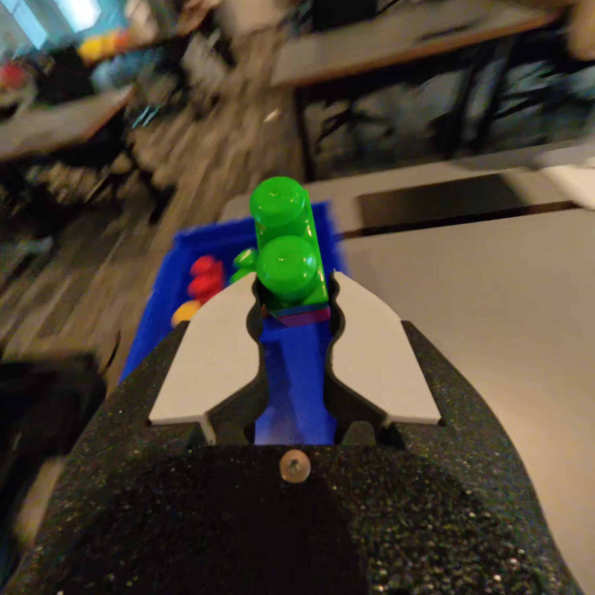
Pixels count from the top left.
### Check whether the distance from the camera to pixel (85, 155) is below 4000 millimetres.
Yes

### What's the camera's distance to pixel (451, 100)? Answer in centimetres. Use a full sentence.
Relative to the camera, pixel (451, 100) sits at a depth of 227.3 centimetres.

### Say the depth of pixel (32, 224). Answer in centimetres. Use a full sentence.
In this image, the depth of pixel (32, 224) is roughly 246.7 centimetres.

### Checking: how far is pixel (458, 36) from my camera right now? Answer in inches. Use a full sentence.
Pixel (458, 36) sits 43.0 inches from the camera.

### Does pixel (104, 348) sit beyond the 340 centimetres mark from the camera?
No

